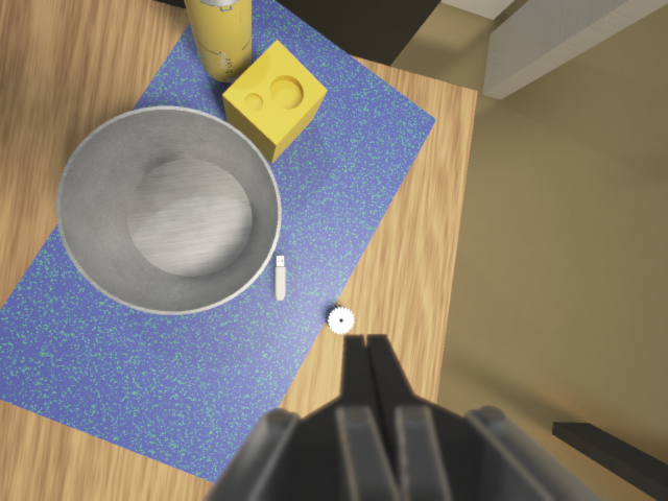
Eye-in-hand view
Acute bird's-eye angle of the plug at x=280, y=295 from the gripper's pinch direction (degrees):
89
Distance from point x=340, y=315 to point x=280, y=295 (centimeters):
7.2
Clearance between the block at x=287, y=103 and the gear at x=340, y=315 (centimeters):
17.8
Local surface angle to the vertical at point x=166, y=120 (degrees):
10
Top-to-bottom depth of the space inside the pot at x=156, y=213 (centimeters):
8.0
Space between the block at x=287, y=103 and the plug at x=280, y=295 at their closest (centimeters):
10.3
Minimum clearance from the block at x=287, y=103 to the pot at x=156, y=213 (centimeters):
1.6
